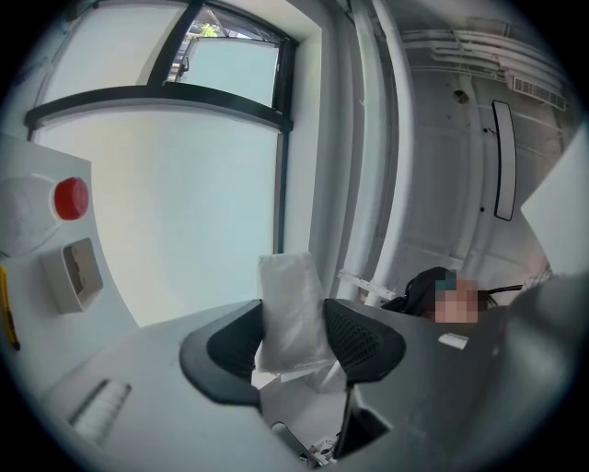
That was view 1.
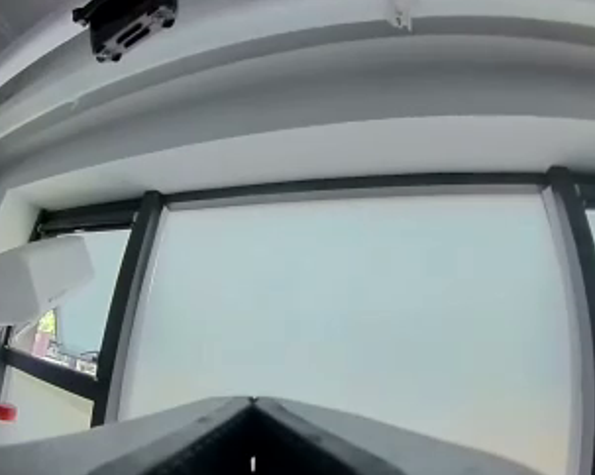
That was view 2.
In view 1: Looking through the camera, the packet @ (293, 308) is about nine centimetres away.
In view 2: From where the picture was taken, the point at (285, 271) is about one hundred seven centimetres away.
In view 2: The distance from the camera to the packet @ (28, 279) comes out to seventeen centimetres.
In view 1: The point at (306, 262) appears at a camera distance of eleven centimetres.
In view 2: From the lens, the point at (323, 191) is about one hundred thirteen centimetres away.
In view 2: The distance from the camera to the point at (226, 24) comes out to seventy-four centimetres.
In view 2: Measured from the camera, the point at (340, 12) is seventy-two centimetres away.
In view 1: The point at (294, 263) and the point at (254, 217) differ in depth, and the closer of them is the point at (294, 263).
